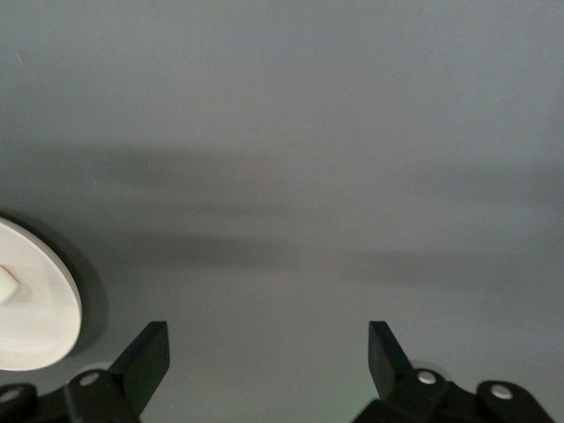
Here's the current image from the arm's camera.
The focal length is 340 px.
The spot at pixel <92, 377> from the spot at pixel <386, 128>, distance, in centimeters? 25.6
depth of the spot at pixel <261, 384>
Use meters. 0.401
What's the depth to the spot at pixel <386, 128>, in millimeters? 280
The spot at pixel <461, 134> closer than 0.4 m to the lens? yes
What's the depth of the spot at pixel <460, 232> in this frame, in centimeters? 31.1
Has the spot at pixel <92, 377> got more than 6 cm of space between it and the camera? yes
